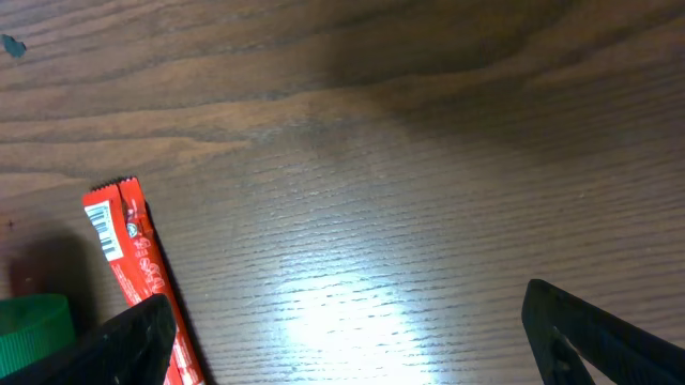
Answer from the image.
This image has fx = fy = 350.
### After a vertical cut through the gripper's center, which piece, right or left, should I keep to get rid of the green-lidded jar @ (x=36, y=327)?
right

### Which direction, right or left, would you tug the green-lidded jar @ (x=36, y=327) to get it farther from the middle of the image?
left

